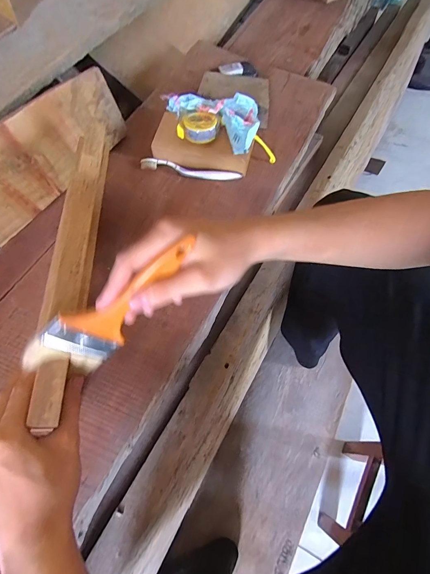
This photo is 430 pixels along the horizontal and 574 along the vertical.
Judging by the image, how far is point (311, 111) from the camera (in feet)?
2.008

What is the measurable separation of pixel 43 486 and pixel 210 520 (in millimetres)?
557

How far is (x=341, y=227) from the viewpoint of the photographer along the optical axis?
0.299 metres

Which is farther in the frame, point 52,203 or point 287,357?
point 287,357

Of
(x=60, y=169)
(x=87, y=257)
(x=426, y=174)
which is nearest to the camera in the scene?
(x=87, y=257)

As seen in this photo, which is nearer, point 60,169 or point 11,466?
point 11,466

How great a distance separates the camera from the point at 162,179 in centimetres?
52.3

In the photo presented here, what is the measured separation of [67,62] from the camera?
499 millimetres

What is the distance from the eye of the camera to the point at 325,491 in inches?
27.53

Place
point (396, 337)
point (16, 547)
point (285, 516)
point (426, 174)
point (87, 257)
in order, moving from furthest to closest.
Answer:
point (426, 174) > point (285, 516) > point (396, 337) > point (87, 257) > point (16, 547)

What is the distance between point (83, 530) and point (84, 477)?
5.1 cm

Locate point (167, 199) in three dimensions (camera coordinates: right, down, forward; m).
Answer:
(-0.084, -0.152, 0.516)

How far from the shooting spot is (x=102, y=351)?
0.295 meters

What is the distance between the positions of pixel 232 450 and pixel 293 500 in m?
0.172

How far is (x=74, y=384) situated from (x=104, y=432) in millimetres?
95

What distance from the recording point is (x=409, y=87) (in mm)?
1266

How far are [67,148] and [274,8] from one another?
0.723 metres

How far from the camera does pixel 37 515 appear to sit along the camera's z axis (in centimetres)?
22.1

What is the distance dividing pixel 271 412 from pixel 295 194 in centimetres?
54.1

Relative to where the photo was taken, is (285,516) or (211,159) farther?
(285,516)

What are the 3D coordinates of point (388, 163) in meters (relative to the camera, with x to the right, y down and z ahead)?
(0.646, -0.462, 1.120)

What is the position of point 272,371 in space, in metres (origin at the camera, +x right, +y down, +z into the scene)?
(0.156, 0.230, 0.809)

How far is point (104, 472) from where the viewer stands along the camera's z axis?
1.094 feet
